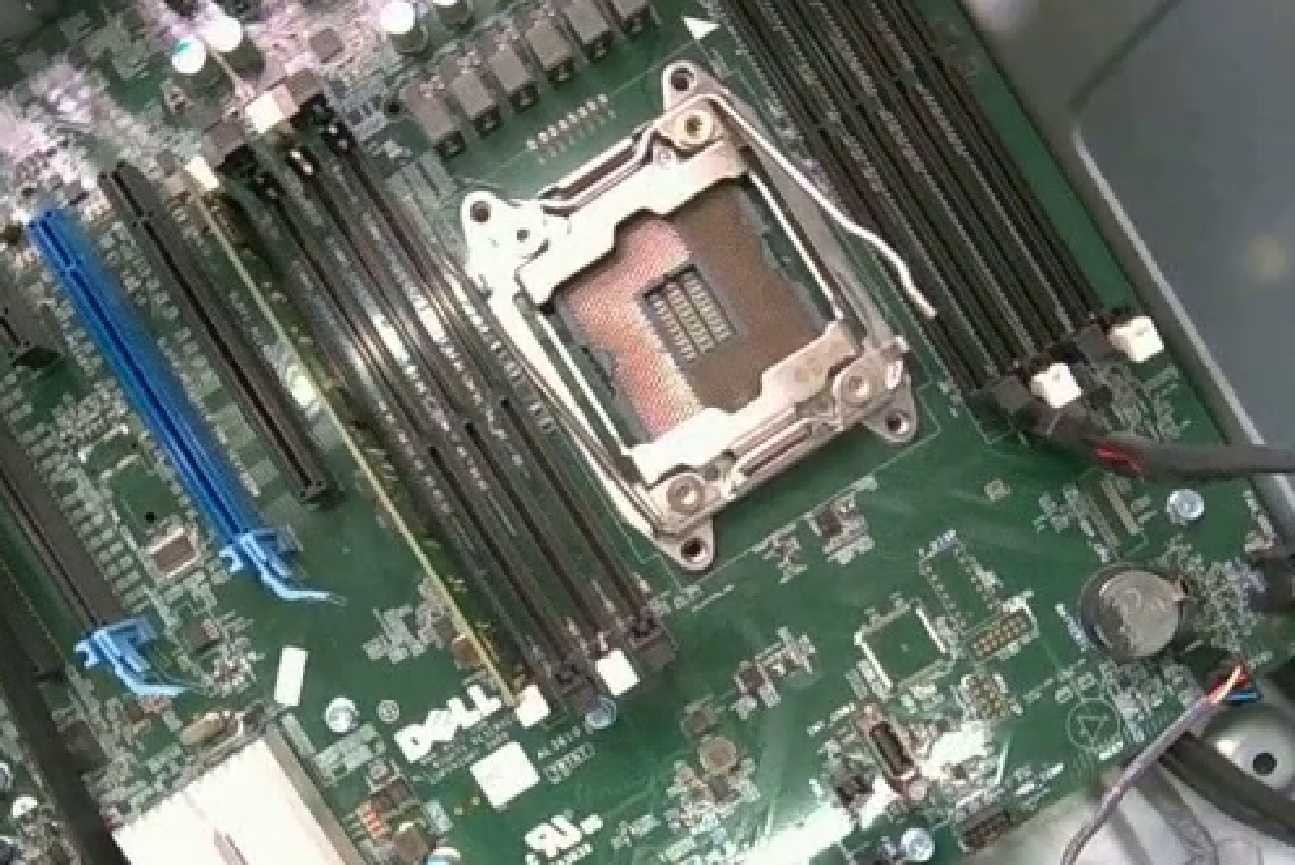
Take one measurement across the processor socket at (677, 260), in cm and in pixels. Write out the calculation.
Actual size ≈ 8.3 cm
Endpoints: (609, 153), (801, 455)
Size in the image = sqrt((801 - 609)^2 + (455 - 153)^2) = 358 px
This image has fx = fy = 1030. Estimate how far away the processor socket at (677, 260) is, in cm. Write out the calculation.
Depth = focal length * actual size / size in the image = 1030 * 8.3 / 358 = 23.9 cm
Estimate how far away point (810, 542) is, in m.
0.244
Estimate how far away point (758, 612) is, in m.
0.245
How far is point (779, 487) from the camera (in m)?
0.244
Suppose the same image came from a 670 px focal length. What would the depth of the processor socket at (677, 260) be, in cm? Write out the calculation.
Depth = focal length * actual size / size in the image = 670 * 8.3 / 358 = 15.5 cm
